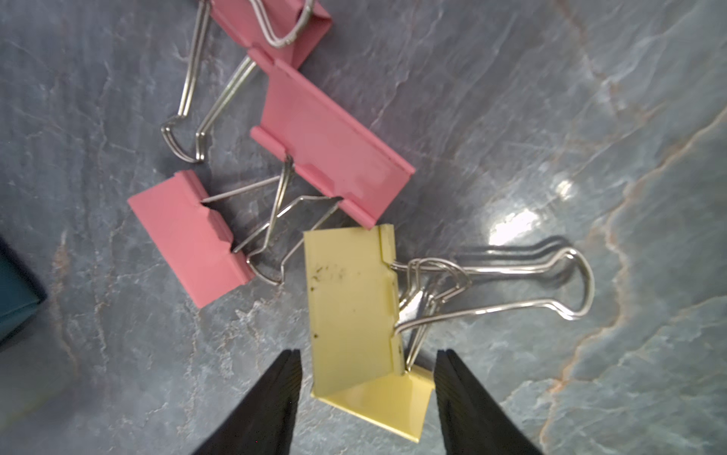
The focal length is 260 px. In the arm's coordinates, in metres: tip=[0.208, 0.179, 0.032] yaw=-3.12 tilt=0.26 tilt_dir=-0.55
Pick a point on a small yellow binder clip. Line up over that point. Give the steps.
Small yellow binder clip: pixel (387, 402)
Where the gripper would land: (366, 367)
Error right in the image ≈ 0.007 m
Error up in the image ≈ -0.025 m
Image right, in the arm's axes = (cos(yaw), sin(yaw)) = (cos(-3.12), sin(-3.12)) = (-1.000, -0.022)
Image up, in the arm's axes = (-sin(yaw), cos(yaw)) = (0.022, -1.000)
Move = error right * image right + error up * image up = 0.007 * (-1.000, -0.022) + (-0.025) * (0.022, -1.000) = (-0.008, 0.025) m
Goal = tip + move = (0.208, 0.179) + (-0.008, 0.025) = (0.200, 0.204) m
Length of the move = sqrt((-0.008)^2 + 0.025^2) = 0.026 m
Lined up already (within 0.02 m)? 0.026 >= 0.02, so no
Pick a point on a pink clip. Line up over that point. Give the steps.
Pink clip: pixel (187, 229)
Where the gripper would land: (366, 367)
Error right in the image ≈ -0.078 m
Error up in the image ≈ 0.042 m
Image right, in the arm's axes = (cos(yaw), sin(yaw)) = (cos(-3.12), sin(-3.12)) = (-1.000, -0.022)
Image up, in the arm's axes = (-sin(yaw), cos(yaw)) = (0.022, -1.000)
Move = error right * image right + error up * image up = -0.078 * (-1.000, -0.022) + 0.042 * (0.022, -1.000) = (0.079, -0.040) m
Goal = tip + move = (0.208, 0.179) + (0.079, -0.040) = (0.287, 0.139) m
Length of the move = sqrt(0.079^2 + (-0.040)^2) = 0.089 m
Lined up already (within 0.02 m)? 0.089 >= 0.02, so no
